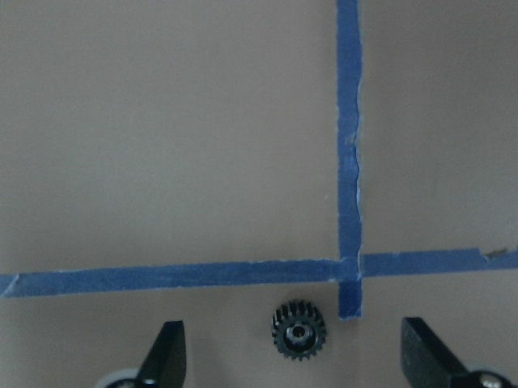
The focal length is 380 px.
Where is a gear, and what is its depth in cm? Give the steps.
Location: (299, 331)
Opposite edges: (292, 300), (304, 357)
Size in the image = √((304 − 292)² + (357 − 300)²) = 58 px
Physical size ≈ 2.4 cm
Distance from the camera = focal length × physical size ÷ size in the image = 380 × 2.4 ÷ 58 = 15.7 cm
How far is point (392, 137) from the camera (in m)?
0.150
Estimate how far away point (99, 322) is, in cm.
15.7
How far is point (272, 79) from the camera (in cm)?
14.6
